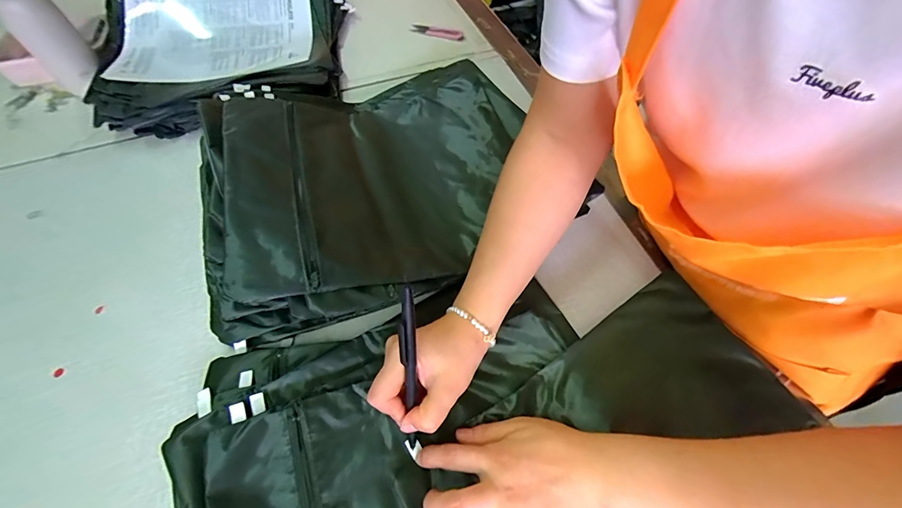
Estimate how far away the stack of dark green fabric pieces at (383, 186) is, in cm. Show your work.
Endpoints: (199, 114), (525, 114)
True span ≈ 37.5 cm
Apparent span = 525 - 199 = 326 px
Focal length ≈ 380 px
Depth = focal length · true span / apparent span = 380 · 37.5 / 326 = 43.7 cm
